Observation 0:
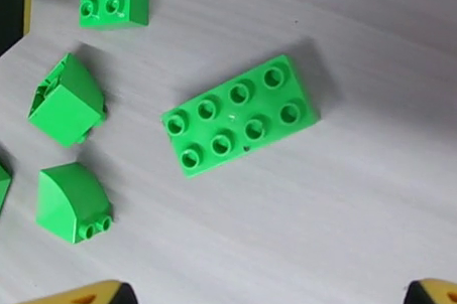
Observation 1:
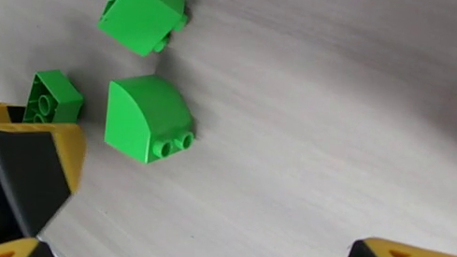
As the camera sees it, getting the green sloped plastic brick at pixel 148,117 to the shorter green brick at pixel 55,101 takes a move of 6.8 cm to the left, 0.2 cm up and 5.9 cm forward.
